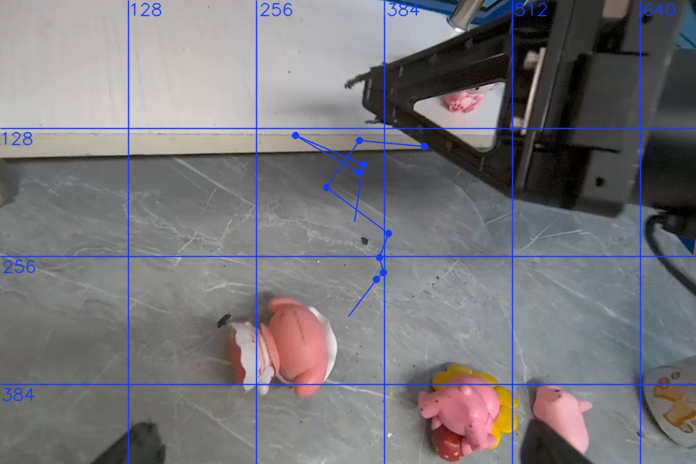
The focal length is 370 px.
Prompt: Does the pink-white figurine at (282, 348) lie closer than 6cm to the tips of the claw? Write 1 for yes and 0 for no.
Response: 0

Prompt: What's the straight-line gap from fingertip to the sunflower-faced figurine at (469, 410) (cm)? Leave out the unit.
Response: 16.2

